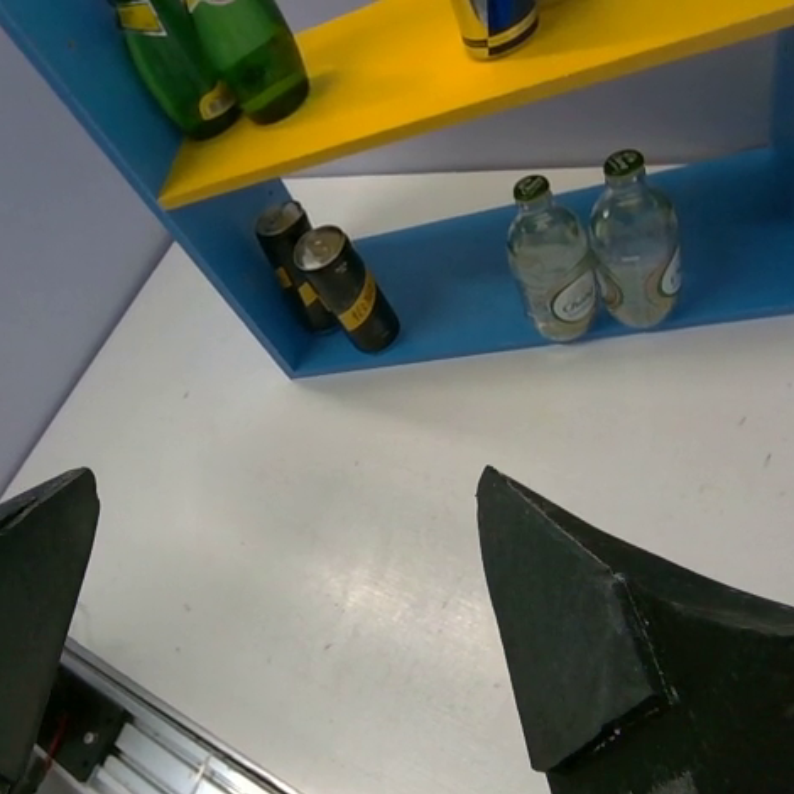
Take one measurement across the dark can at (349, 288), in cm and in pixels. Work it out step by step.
Actual span ≈ 5.4 cm
Edges: (326, 305), (371, 272)
Span in pixels = √((371 − 326)² + (305 − 272)²) = 56 px
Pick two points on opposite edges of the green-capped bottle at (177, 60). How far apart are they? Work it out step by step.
Actual span ≈ 5.6 cm
Edges: (142, 79), (200, 48)
Span in pixels = √((200 − 142)² + (79 − 48)²) = 66 px
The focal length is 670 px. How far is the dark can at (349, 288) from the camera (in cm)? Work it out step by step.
Depth = focal length × actual span / span in pixels = 670 × 5.4 / 56 = 64.6 cm
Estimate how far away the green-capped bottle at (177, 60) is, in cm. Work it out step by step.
Depth = focal length × actual span / span in pixels = 670 × 5.6 / 66 = 56.8 cm
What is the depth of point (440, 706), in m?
0.51
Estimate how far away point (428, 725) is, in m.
0.51
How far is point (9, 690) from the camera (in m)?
0.11
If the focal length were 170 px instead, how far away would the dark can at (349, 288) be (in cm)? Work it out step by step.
Depth = focal length × actual span / span in pixels = 170 × 5.4 / 56 = 16.4 cm
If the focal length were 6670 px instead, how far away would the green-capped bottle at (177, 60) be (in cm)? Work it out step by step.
Depth = focal length × actual span / span in pixels = 6670 × 5.6 / 66 = 565.9 cm
